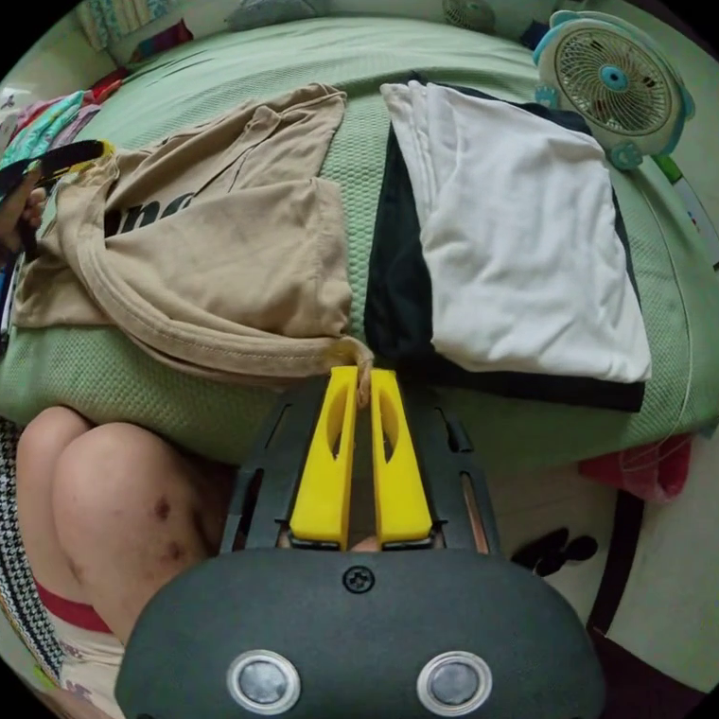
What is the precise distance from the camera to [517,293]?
153 millimetres

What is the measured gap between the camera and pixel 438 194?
0.523 ft

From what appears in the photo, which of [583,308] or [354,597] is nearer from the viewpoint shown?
[354,597]

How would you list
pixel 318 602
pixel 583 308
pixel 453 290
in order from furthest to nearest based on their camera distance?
1. pixel 583 308
2. pixel 453 290
3. pixel 318 602

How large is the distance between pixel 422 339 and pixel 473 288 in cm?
4.5

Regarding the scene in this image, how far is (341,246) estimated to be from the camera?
18.2cm

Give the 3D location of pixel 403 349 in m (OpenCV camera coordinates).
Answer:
(0.025, -0.006, 0.151)

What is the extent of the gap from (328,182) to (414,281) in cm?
12.8

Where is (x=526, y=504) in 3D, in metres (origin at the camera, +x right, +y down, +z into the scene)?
(0.477, 0.408, 0.587)

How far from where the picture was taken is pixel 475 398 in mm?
172

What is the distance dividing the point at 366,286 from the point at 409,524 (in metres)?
0.16

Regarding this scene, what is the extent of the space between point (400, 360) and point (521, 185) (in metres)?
0.19

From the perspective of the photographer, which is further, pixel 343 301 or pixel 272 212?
pixel 272 212

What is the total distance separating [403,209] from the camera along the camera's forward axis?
182 millimetres

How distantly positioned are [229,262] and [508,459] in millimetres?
278

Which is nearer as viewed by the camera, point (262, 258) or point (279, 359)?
point (279, 359)

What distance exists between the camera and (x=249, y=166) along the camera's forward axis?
0.21 metres

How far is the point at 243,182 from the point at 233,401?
20.5cm

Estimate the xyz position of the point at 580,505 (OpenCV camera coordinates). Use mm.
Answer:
(713, 459, 578)

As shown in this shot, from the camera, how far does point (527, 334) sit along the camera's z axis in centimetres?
14.1

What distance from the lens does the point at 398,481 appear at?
69 mm

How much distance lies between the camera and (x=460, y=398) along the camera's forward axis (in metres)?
0.17

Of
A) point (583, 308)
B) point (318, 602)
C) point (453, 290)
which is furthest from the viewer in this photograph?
point (583, 308)
